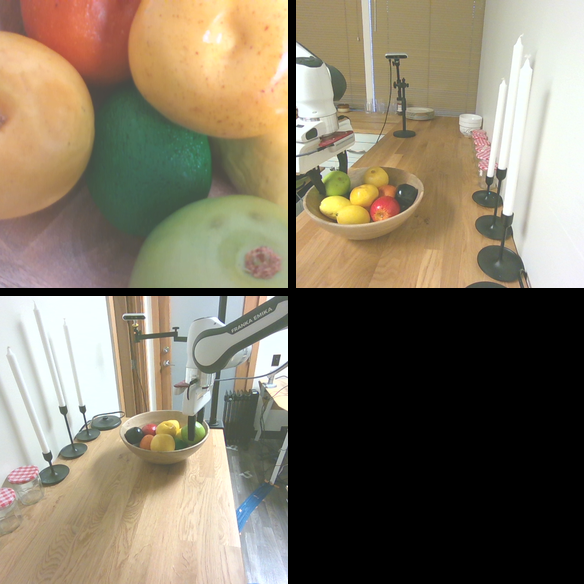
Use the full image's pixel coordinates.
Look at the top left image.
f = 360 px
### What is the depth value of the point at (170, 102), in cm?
The point at (170, 102) sits 13.9 cm from the camera.

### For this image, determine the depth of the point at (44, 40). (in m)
In camera coordinates, the point at (44, 40) has a depth of 0.162 m.

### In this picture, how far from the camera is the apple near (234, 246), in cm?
In this image, the depth of the apple near (234, 246) is roughly 12.3 cm.

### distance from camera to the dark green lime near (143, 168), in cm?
The dark green lime near (143, 168) has a depth from the camera of 16.1 cm.

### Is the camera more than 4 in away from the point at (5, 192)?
Yes.

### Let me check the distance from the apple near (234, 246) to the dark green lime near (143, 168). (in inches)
Between the apple near (234, 246) and the dark green lime near (143, 168), the distance is 2.1 in.

